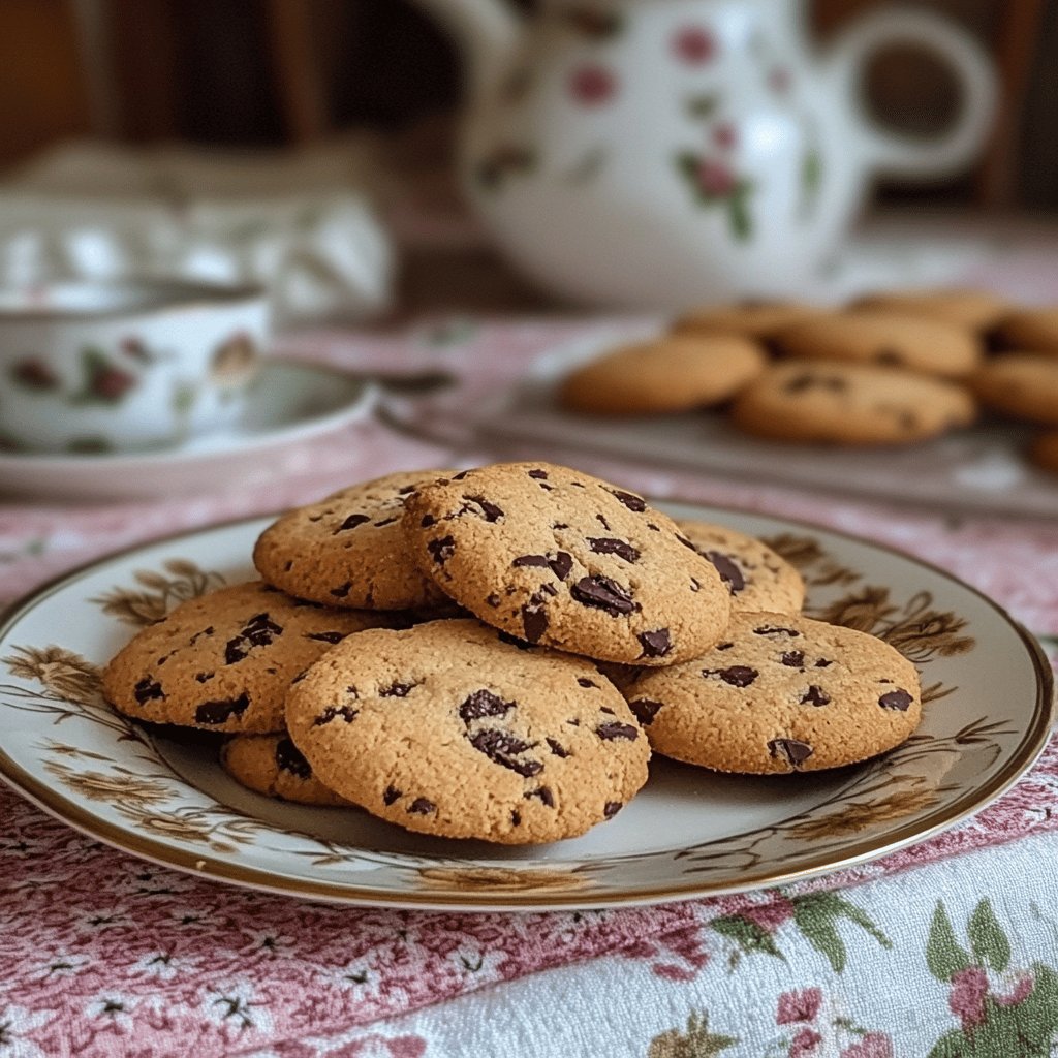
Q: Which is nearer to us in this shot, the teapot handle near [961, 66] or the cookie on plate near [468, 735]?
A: cookie on plate
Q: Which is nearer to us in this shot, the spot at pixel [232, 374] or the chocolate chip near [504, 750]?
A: chocolate chip near [504, 750]
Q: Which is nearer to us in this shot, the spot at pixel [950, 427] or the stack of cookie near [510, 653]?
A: stack of cookie near [510, 653]
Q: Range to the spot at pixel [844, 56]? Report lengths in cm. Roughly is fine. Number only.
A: 97
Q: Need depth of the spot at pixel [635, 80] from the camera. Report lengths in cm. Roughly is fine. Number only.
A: 90
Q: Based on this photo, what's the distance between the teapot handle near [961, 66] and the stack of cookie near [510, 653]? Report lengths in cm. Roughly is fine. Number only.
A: 65
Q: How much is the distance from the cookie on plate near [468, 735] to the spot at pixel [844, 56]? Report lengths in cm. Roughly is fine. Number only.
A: 65
